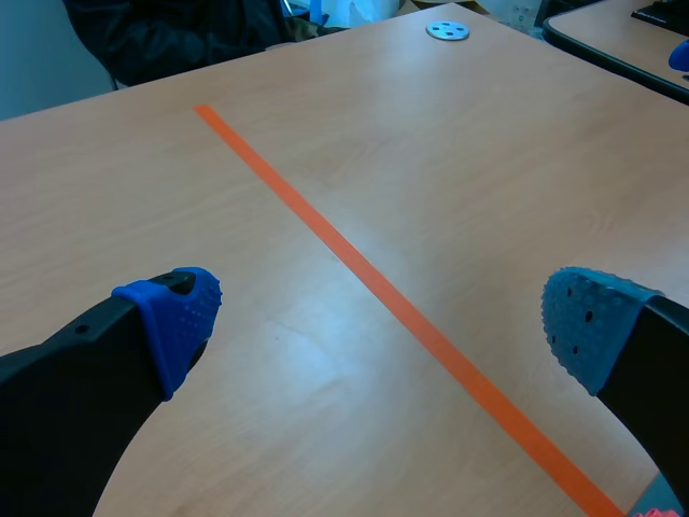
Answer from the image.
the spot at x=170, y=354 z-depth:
9.4 centimetres
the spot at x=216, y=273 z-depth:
36.3 centimetres
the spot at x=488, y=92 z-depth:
57.4 centimetres
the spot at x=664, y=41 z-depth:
73.5 centimetres
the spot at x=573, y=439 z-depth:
29.2 centimetres
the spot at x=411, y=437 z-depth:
28.8 centimetres
